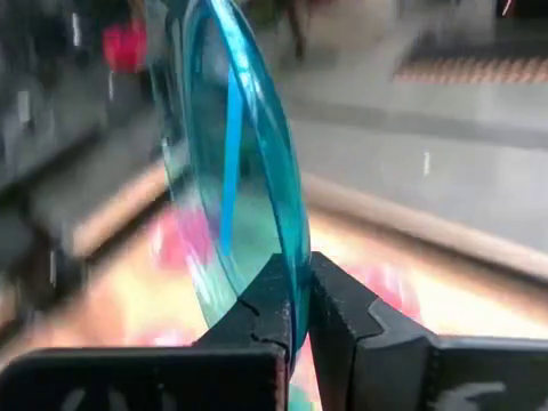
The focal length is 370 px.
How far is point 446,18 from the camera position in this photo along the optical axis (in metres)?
3.136

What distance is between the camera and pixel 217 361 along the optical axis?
0.034 metres

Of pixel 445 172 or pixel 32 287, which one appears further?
pixel 445 172

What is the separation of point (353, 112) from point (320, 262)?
8.571ft

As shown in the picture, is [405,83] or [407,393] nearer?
[407,393]

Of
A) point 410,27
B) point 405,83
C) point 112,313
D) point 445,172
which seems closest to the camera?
point 112,313

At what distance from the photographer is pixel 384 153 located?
2.113m

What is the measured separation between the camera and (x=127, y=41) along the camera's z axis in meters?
2.750

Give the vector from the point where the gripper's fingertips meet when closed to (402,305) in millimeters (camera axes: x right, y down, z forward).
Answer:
(132, 90, 297)

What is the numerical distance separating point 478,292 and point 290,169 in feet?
1.215

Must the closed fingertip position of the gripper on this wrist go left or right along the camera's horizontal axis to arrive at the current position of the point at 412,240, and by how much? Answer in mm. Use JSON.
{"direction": "right", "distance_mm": 164}

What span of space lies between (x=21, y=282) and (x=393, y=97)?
2436 millimetres

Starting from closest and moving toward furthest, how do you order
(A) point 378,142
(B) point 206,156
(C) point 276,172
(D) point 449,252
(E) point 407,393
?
(E) point 407,393 < (C) point 276,172 < (B) point 206,156 < (D) point 449,252 < (A) point 378,142

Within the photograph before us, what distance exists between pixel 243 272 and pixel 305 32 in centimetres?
416.9

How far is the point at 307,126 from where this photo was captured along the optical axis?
2.648m

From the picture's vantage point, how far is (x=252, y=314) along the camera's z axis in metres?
0.068

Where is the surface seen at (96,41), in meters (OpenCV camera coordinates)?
(-1.357, -1.251, 2.775)

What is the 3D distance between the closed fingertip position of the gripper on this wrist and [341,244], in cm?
40.2

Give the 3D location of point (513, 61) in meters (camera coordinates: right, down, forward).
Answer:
(1.485, -0.898, 2.334)

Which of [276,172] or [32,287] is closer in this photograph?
[276,172]

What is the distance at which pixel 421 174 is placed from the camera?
1.879 m

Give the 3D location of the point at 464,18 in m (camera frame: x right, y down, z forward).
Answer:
(1.528, -1.504, 3.015)

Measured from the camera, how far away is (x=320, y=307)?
8.0 cm

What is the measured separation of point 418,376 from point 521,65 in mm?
2804

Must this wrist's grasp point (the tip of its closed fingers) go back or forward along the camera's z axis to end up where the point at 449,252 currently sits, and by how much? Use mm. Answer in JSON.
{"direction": "forward", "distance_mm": 322}

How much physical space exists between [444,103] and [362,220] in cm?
207.3

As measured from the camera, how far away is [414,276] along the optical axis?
42.7 cm
